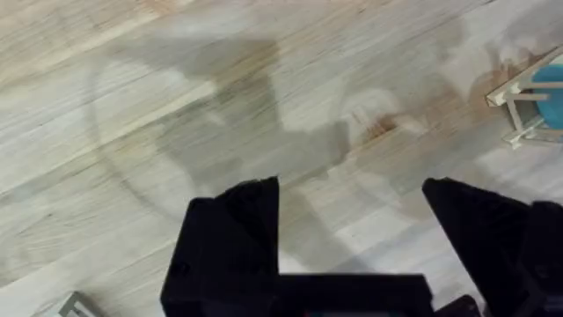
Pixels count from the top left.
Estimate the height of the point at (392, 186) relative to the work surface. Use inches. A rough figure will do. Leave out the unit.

0

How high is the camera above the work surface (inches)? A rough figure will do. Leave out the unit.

15

